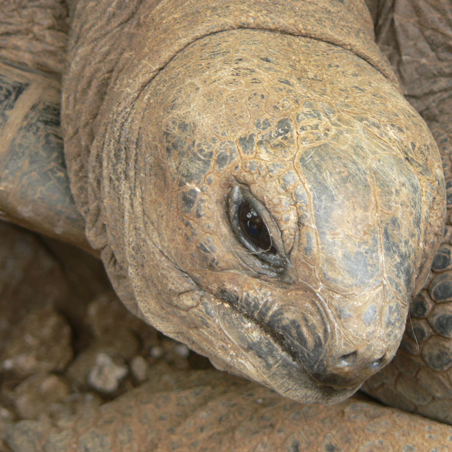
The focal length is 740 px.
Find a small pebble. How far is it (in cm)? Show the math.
Location: (38, 344)
Opposite edges: (7, 370), (66, 320)
Size in pixels = √((66 - 7)² + (370 - 320)²) = 77 px
Actual size ≈ 3.0 cm
Distance = focal length · actual size / size in pixels = 740 · 3.0 / 77 = 28.8 cm
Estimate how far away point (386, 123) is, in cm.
18.9
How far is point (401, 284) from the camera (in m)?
0.18
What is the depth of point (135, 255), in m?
0.21
